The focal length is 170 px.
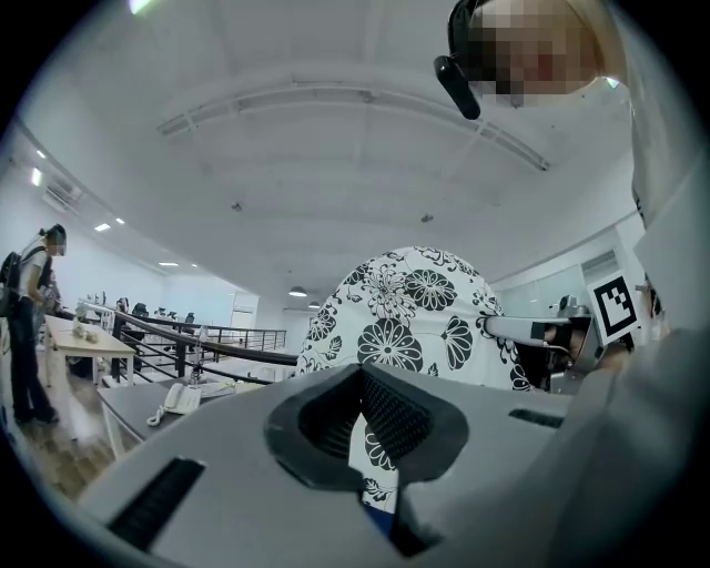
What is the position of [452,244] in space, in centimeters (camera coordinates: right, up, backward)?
(266.1, 103.9, -421.3)

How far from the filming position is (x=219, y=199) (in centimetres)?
263.6

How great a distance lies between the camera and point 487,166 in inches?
75.28

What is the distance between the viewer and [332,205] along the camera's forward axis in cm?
319.5

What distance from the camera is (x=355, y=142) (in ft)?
6.286

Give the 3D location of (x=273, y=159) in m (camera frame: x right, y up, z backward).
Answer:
(-1.272, 1.907, -2.103)

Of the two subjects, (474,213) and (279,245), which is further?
(279,245)

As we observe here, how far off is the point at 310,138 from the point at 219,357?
17.131ft

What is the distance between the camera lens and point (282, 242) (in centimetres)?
449.1

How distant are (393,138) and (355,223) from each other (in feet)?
6.805

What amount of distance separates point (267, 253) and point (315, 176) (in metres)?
3.322

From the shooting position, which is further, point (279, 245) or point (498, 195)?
point (279, 245)

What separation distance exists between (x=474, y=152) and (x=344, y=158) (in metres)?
1.924

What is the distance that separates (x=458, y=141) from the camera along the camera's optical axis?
1.666 m

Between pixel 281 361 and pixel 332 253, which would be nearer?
pixel 281 361

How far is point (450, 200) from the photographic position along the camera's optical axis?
9.097ft

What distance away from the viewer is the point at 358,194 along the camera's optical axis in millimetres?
2890
